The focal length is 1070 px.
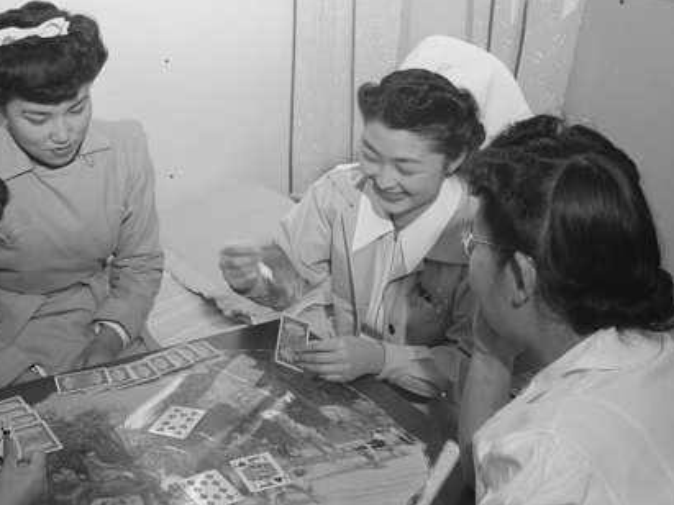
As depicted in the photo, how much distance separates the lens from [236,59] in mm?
1810

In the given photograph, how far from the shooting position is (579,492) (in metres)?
1.34

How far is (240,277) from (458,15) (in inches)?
22.8

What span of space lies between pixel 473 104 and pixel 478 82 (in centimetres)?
4

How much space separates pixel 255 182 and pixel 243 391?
1.21 ft

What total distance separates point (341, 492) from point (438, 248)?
1.45ft

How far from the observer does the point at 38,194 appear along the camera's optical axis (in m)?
1.72

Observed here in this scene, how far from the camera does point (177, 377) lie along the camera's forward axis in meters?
1.82

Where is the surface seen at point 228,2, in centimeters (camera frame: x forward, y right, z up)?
(178, -18, 41)

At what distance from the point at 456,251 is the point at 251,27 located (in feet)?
1.67

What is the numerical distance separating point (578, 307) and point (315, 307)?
55 centimetres

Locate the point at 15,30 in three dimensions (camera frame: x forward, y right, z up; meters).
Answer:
(1.68, -0.51, 0.35)

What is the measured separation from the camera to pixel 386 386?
1.86m

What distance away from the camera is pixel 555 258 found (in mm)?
1455

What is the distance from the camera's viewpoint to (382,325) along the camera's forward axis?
1883 millimetres

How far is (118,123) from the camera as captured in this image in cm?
175

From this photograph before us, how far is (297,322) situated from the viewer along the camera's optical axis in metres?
1.88

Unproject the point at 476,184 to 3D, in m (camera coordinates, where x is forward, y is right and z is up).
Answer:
(1.56, 0.20, 0.10)
